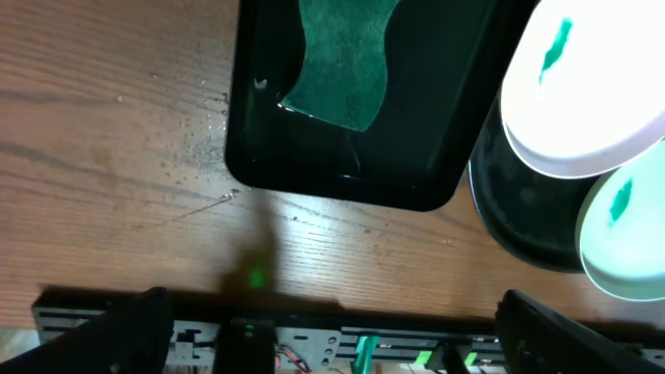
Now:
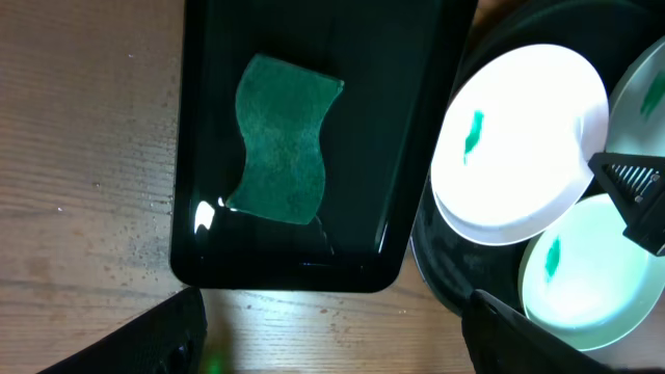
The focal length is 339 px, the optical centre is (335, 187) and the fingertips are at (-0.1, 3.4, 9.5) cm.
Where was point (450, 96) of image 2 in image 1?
[536, 0]
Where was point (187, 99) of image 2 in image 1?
out of view
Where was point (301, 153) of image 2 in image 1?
[365, 49]
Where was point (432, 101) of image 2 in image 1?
[513, 5]
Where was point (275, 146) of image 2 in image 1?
[338, 39]
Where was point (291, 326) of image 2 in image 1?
[334, 243]
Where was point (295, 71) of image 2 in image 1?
out of view
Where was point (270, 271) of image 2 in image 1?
[320, 180]
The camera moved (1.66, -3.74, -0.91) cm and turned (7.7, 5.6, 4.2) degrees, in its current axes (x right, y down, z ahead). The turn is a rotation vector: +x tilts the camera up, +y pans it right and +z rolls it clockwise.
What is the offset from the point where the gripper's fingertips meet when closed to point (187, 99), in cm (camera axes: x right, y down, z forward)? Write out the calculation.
Match in image 1: out of view, so can't triangulate
Depth: about 23.5 cm
Right of the camera: about -10.4 cm
Down from the camera: about -6.2 cm
Offset = (right, down, depth) - fingertips = (-10.4, -6.2, 23.5) - (-0.1, 3.4, 9.5) = (-10.3, -9.6, 14.0) cm
Between the fingers? no
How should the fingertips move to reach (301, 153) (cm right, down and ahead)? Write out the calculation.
Match in image 1: (365, 49)
Lens distortion: small
Corrected for the turn = (365, 49) rotated by (-7.7, -5.6, -4.2) degrees = (323, 99)
Shift in y = 99 - 153 = -54 px
Pixels from centre = 99 - 187 = -88 px
Depth = (focal length * move down - pixels from centre * move ahead) / shift = (339 * (-3.74) - (-88) * (-0.91)) / (-54) = (-1267.86 - 80.08) / (-54) = -1347.94 / (-54) = 25.0 cm
Right of the camera = (x - centre x) * depth / focal length = (301 - 335) * 25.0 / 339 = -2.5 cm
Down from the camera = (y - centre y) * depth / focal length = (153 - 187) * 25.0 / 339 = -2.5 cm
Offset = (right, down, depth) - fingertips = (-2.5, -2.5, 25.0) - (-0.1, 3.4, 9.5) = (-2.4, -5.9, 15.5) cm
Between the fingers? no
